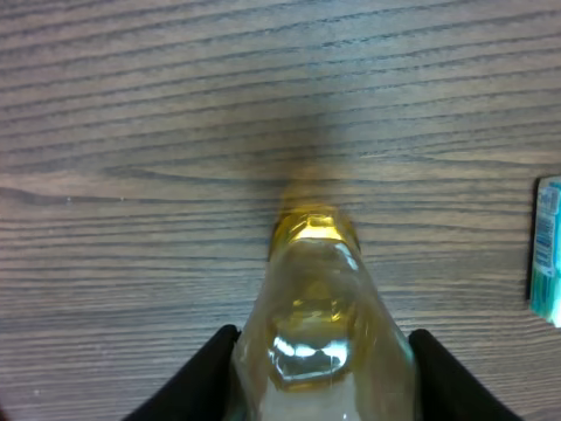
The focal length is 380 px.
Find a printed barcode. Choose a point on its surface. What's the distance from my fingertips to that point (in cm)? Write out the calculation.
Where the fingertips would meet: at (335, 348), depth ~ 9.5 cm
Printed barcode: at (544, 223), depth ~ 19.4 cm
Ahead = object depth - fingertip depth = 19.4 - 9.5 = 9.9 cm
Right of the fingertips ~ 10.7 cm
Down from the fingertips ~ -2.7 cm
Distance = sqrt(ahead**2 + right**2 + down**2) = sqrt(9.9**2 + 10.7**2 + (-2.7)**2) = 14.8 cm
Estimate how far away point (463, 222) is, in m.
0.20
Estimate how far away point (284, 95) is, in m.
0.18
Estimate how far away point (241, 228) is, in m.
0.19
